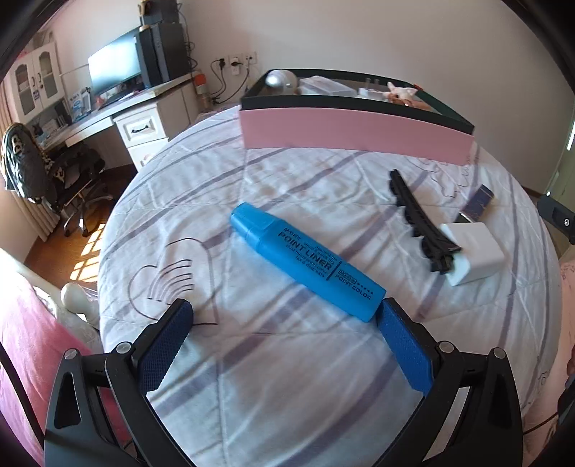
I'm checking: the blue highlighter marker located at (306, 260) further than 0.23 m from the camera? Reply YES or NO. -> NO
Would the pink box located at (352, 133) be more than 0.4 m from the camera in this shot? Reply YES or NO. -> NO
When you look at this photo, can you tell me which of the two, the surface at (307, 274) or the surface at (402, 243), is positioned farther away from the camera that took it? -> the surface at (402, 243)
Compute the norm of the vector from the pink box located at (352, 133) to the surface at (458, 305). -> 0.189 m
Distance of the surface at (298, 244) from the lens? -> 0.117 m
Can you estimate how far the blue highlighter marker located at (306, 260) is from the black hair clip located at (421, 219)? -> 0.089 m
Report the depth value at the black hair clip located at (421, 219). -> 0.131 m
